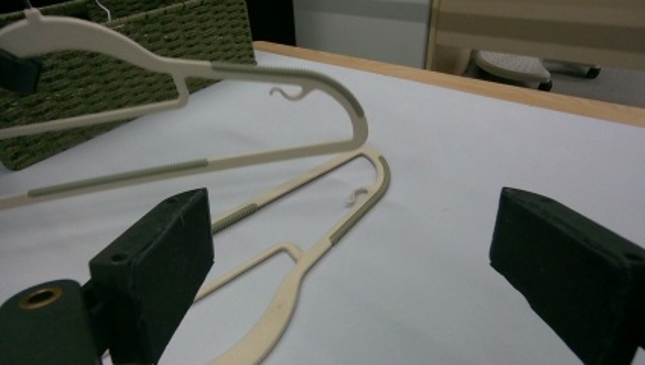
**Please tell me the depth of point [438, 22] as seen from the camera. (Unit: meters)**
About 1.384 m.

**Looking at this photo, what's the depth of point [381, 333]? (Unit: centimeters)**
19.6 cm.

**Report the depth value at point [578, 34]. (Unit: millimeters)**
Point [578, 34] sits about 1129 mm away.

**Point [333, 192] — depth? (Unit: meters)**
0.300 m or so.

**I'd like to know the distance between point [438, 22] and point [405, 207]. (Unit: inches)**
~54.3 in

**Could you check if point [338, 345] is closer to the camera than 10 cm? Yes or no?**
No.

